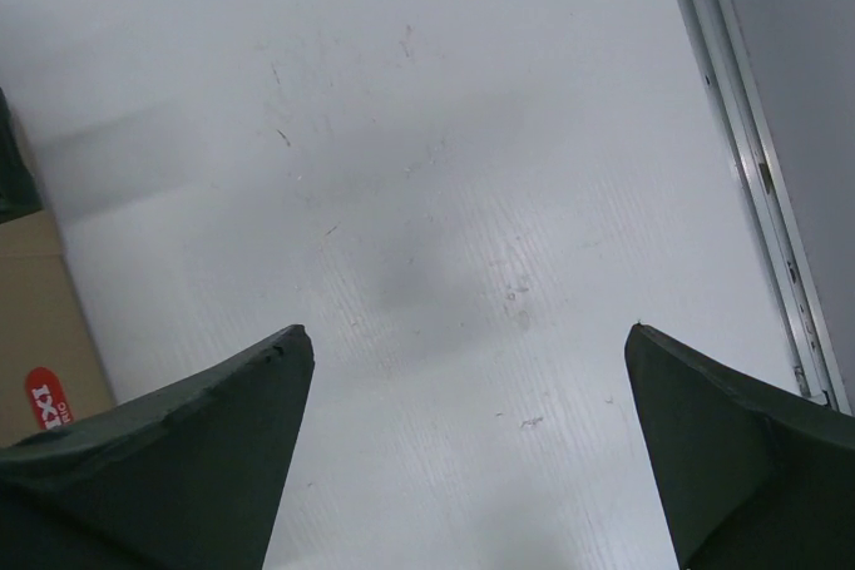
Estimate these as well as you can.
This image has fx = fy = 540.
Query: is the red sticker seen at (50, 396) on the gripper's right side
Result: nope
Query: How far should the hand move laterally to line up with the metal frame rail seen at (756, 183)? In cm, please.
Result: 21.0 centimeters right
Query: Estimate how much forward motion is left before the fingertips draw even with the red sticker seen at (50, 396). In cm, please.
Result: 5.5 centimeters
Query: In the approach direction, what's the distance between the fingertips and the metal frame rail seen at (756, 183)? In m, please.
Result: 0.225 meters
